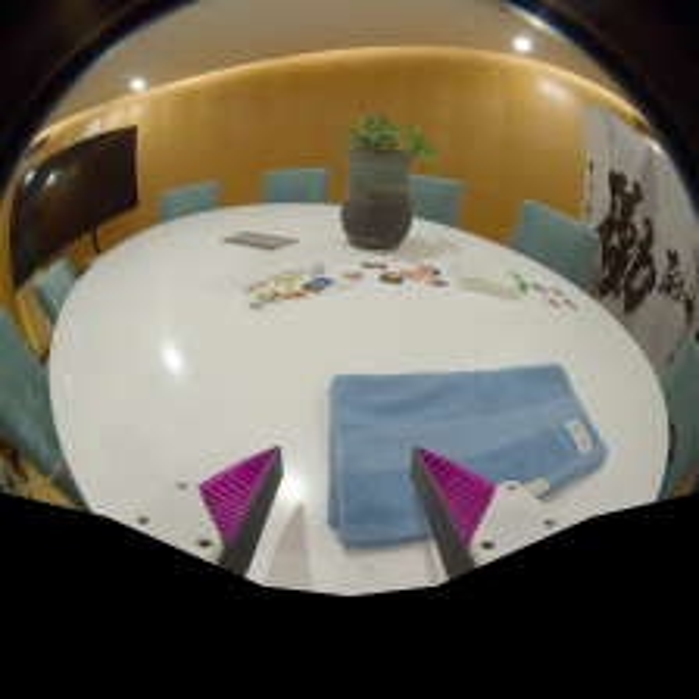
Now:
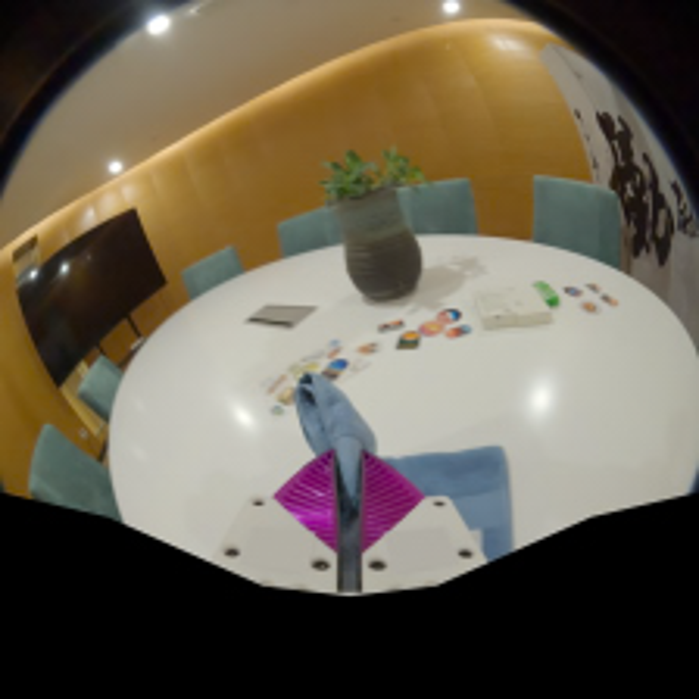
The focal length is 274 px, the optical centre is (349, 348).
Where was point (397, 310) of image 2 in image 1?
[380, 257]
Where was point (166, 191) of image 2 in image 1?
[171, 119]
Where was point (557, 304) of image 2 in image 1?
[525, 289]
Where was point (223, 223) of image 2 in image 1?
[210, 161]
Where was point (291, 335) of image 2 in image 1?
[271, 256]
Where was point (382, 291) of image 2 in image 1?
[369, 238]
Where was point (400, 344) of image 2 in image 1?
[383, 279]
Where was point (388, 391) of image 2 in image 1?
[373, 308]
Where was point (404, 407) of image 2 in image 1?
[388, 321]
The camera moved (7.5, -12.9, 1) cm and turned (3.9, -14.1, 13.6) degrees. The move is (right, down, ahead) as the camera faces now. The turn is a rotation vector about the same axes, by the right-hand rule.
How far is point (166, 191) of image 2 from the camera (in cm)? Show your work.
Match in image 1: (171, 119)
Lens distortion: too large to triangulate
Depth by eye ~ 248.5 cm
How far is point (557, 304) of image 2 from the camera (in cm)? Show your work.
Match in image 1: (525, 289)
Lens distortion: too large to triangulate
Depth by eye ~ 44.9 cm
